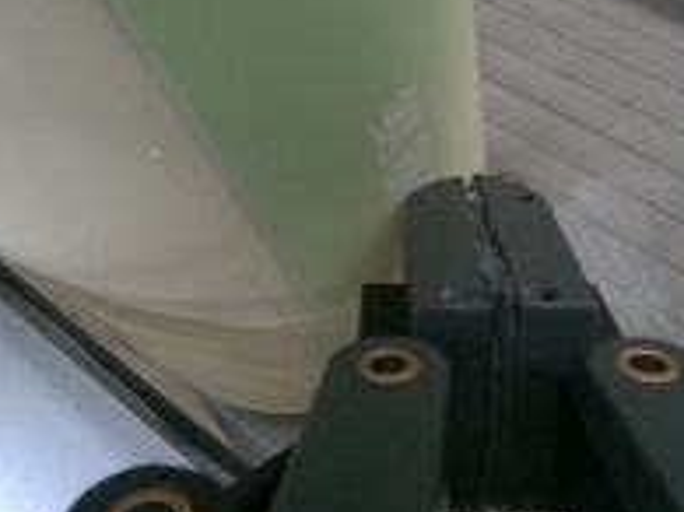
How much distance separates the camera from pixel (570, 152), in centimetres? Somewhere near 17.0 centimetres.
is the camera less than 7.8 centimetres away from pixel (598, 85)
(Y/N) N.
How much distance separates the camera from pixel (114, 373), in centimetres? It's roughly 17.3 centimetres from the lens.
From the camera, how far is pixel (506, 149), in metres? 0.173 metres.
